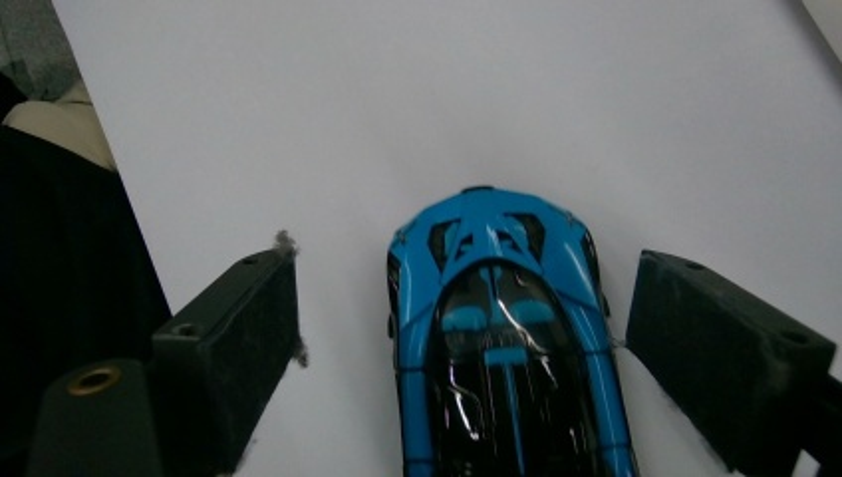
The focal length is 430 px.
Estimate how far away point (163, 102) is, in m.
0.206
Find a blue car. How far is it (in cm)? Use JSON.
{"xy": [509, 398], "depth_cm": 11.9}
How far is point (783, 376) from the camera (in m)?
0.063
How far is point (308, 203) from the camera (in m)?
0.176
